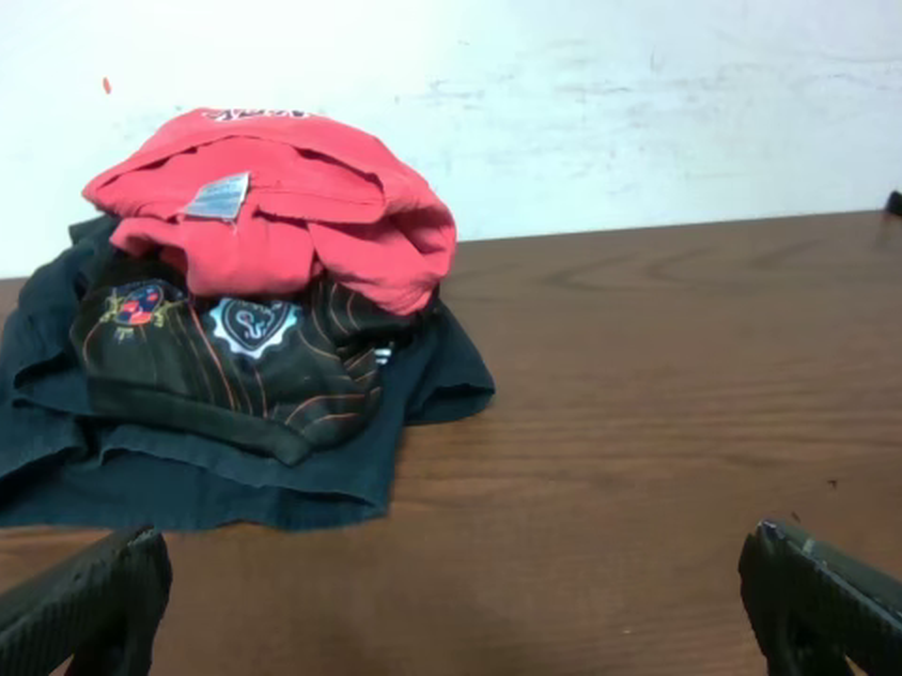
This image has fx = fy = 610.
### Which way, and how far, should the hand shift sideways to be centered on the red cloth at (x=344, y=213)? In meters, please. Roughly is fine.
left: 0.06 meters

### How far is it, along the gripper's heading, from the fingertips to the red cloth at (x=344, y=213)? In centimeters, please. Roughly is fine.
26 centimeters

